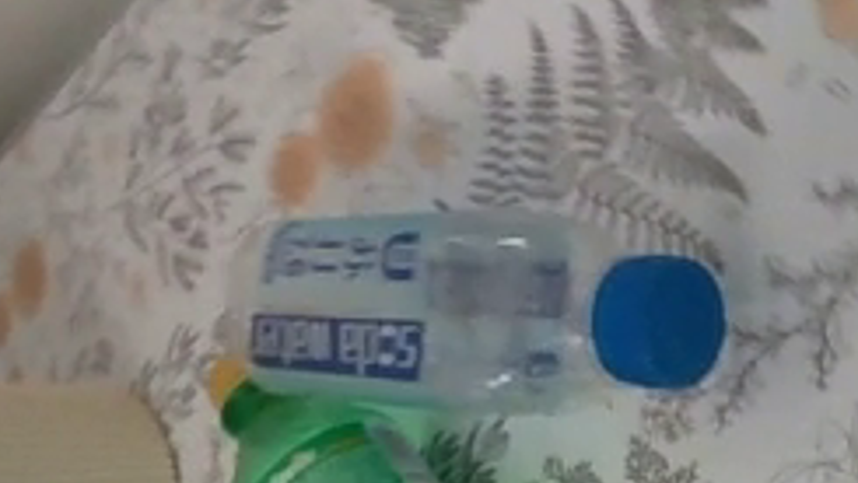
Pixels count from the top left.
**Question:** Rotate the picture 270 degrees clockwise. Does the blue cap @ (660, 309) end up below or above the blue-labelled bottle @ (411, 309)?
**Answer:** above

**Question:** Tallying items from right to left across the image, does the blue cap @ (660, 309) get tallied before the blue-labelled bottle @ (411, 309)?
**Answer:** yes

